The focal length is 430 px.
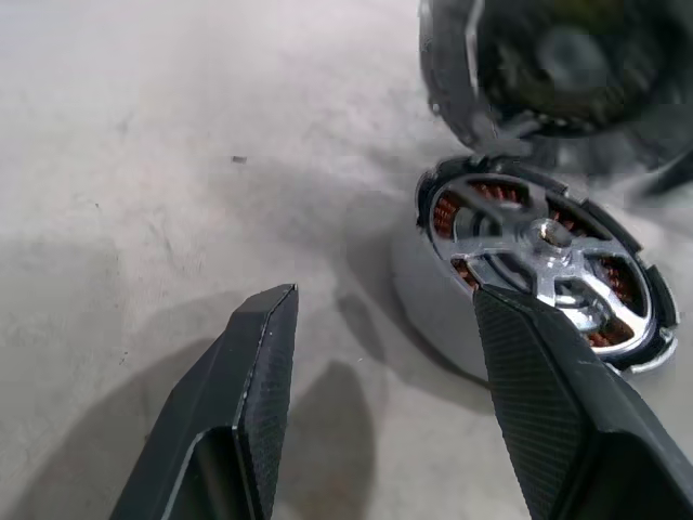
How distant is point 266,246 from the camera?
0.148 metres

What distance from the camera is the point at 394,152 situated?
0.212 m

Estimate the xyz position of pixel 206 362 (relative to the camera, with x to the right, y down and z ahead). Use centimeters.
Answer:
(-2.4, 1.7, 7.0)

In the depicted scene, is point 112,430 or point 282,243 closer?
point 112,430

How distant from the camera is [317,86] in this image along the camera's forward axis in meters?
0.239

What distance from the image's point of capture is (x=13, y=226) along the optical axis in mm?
128

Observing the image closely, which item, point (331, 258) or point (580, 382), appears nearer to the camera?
point (580, 382)

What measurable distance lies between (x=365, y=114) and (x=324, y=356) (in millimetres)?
152

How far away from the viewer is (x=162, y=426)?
0.201ft

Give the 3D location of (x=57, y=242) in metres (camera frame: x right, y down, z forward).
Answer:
(-0.089, -0.006, 0.129)

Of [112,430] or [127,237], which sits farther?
[127,237]

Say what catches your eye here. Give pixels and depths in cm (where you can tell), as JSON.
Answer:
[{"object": "spoked rotor", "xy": [547, 237], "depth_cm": 14.1}, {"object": "lid", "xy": [563, 60]}, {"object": "motor housing", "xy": [433, 314], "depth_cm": 13.1}]

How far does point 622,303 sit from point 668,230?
0.456 ft

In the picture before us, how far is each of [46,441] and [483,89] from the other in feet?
0.489

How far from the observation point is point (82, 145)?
0.523 ft

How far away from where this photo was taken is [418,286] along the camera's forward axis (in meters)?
0.135

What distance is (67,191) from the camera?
0.143m

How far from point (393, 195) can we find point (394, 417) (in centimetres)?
10.1
